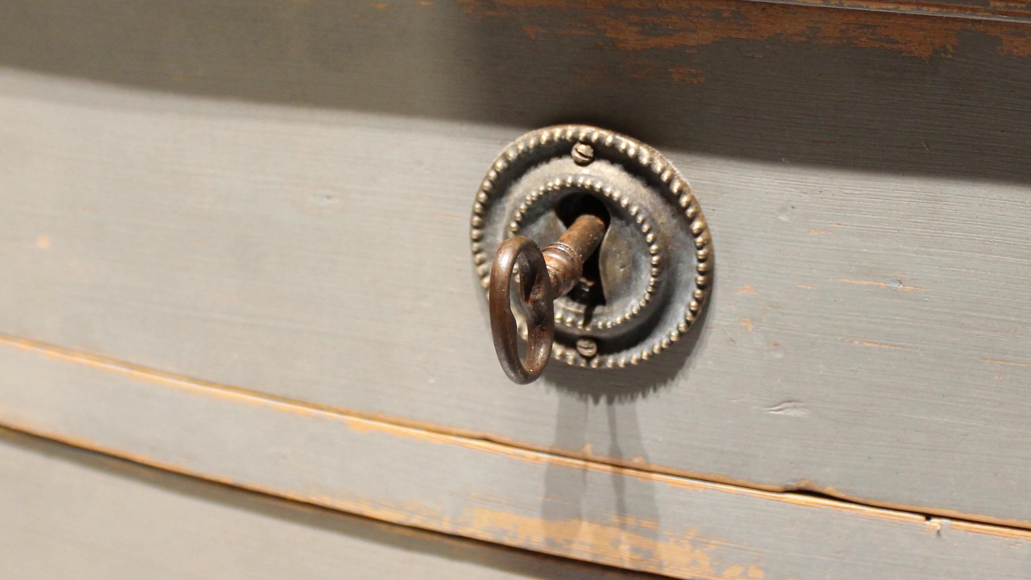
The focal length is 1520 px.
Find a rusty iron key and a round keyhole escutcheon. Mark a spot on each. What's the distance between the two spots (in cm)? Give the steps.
Rusty iron key: pixel (535, 295), depth ≈ 27.1 cm
Round keyhole escutcheon: pixel (629, 250), depth ≈ 28.7 cm
Difference across the image ≈ 1.9 cm
Depth difference = 28.7 − 27.1 = 1.6 cm
Straight-line distance = √(difference across the image² + depth difference²) = √(1.9² + 1.6²) = 2.5 cm
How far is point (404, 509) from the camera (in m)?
0.327
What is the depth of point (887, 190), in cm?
27.2
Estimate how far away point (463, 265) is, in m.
0.303
